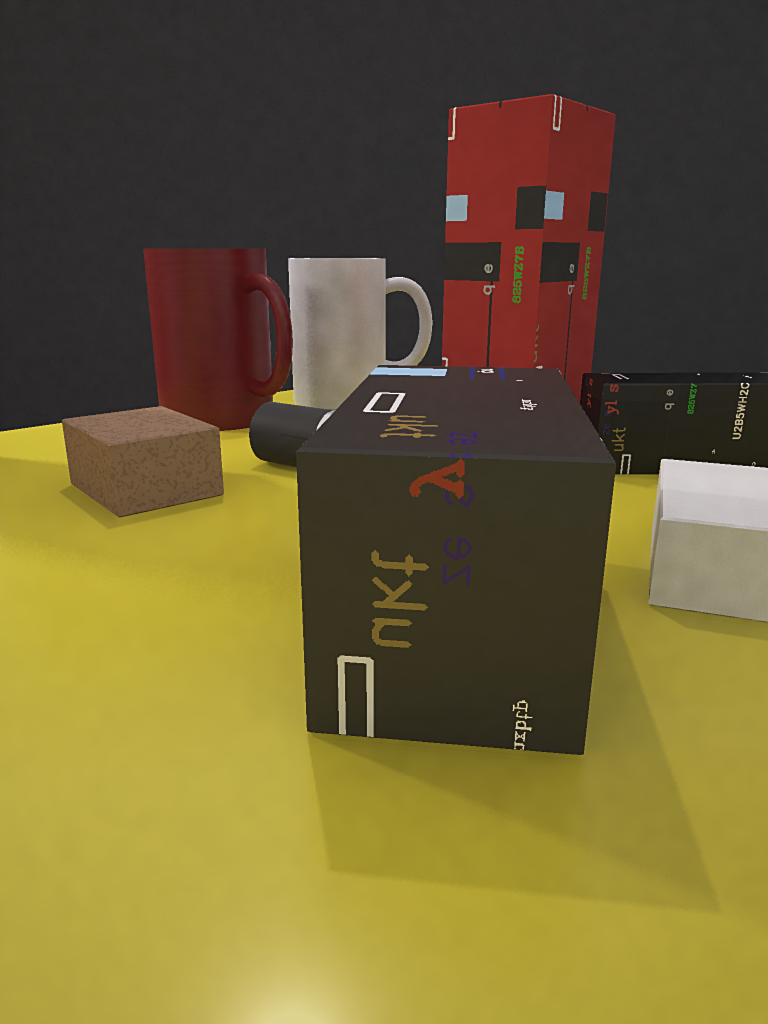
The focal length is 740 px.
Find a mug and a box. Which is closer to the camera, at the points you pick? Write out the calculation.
Mug: pixel (344, 325), depth ≈ 52.6 cm
Box: pixel (525, 234), depth ≈ 38.9 cm
Comparison: 38.9 < 52.6
Answer: box
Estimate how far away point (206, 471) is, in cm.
34.4
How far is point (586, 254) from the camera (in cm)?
42.3
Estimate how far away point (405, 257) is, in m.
3.052
